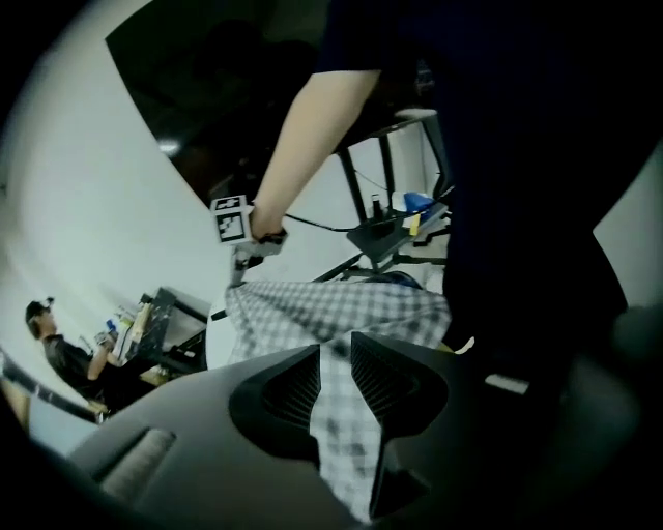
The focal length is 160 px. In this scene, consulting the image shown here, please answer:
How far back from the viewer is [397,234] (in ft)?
2.07

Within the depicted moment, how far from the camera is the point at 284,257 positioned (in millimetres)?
1063

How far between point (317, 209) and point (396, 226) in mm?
506

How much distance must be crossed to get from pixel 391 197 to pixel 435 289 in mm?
721

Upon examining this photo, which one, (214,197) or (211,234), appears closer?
(214,197)

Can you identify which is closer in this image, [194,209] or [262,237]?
[262,237]

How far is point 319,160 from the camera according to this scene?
0.25m

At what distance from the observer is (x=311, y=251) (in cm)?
112.3

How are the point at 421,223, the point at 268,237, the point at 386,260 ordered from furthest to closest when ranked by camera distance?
the point at 386,260, the point at 421,223, the point at 268,237

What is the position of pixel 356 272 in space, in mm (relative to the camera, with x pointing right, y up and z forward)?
(182, -101, 1245)

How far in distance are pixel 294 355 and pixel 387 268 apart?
1.18m

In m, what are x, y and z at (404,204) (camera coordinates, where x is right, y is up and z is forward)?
(0.337, 0.269, 0.692)

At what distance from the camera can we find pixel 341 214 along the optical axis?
1.03 meters

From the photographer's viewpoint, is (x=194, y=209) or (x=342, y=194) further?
(x=342, y=194)

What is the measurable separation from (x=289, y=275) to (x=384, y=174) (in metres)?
0.95

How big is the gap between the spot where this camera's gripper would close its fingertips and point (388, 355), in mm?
45

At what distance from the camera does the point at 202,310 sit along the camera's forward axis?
1.02m

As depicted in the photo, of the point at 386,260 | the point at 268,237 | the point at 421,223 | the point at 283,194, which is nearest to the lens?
the point at 283,194

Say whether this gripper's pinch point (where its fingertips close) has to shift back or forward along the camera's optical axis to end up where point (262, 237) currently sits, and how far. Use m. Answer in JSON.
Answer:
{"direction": "forward", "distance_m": 0.203}

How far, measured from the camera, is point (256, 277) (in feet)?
3.51

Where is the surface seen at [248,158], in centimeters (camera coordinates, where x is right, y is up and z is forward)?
(-21.2, 25.0, 31.7)

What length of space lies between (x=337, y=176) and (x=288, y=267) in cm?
71.1

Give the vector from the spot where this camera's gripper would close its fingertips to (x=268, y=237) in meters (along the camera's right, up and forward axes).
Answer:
(-0.152, 0.103, 0.217)

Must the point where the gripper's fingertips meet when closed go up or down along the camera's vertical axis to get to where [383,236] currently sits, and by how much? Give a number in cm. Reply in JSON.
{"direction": "up", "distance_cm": 15.6}

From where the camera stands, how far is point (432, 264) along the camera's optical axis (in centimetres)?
109.8

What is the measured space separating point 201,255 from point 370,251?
3.219 ft

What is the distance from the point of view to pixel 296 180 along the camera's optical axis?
0.849ft
